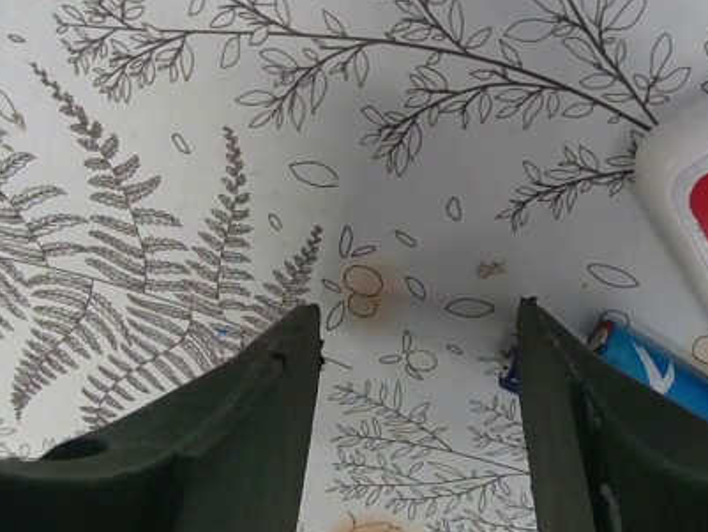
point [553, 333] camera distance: 12 centimetres
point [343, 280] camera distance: 16 centimetres
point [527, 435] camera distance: 13 centimetres
